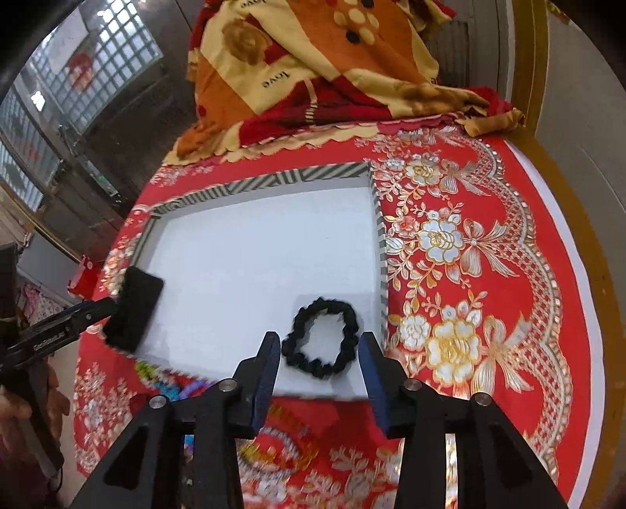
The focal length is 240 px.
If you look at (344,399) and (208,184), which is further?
(208,184)

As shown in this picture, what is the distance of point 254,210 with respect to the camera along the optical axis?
0.29 meters

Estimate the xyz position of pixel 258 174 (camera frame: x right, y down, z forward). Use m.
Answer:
(-0.088, -0.157, 0.336)

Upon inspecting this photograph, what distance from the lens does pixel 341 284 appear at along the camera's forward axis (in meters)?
0.22

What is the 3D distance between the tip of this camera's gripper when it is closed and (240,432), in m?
0.07

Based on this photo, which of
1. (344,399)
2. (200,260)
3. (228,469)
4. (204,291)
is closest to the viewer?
(228,469)

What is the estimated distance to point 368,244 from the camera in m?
0.23

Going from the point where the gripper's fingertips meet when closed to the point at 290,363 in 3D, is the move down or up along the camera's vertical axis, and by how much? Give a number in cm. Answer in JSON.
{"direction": "down", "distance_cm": 3.3}

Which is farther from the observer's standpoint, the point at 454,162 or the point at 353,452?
the point at 454,162

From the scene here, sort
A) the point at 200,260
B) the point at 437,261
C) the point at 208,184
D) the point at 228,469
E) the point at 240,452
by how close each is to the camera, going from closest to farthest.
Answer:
the point at 228,469
the point at 240,452
the point at 437,261
the point at 200,260
the point at 208,184

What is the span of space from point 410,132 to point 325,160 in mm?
150

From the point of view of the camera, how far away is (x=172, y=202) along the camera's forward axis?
30.5 centimetres

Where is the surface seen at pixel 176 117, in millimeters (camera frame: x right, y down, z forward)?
(-475, -546, 585)

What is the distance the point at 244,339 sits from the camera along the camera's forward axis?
214 millimetres

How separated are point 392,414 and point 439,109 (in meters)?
0.45

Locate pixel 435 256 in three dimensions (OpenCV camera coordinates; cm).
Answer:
(11.4, -2.0, 20.8)

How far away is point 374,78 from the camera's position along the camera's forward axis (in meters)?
0.30

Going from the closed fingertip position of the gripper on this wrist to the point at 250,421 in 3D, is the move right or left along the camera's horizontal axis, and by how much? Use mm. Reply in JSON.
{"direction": "left", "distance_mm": 21}

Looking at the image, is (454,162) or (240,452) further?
(454,162)

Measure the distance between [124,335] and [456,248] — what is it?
1.254ft

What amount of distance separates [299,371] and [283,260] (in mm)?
111

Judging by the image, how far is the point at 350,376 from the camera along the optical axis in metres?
0.18

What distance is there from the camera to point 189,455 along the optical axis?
0.16 meters

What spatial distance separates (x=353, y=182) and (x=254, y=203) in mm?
128

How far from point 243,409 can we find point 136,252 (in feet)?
1.09

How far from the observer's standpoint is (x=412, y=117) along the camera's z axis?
0.32 meters

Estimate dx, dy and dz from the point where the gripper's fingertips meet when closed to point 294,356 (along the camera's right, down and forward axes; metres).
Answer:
(-0.018, 0.026, 0.057)
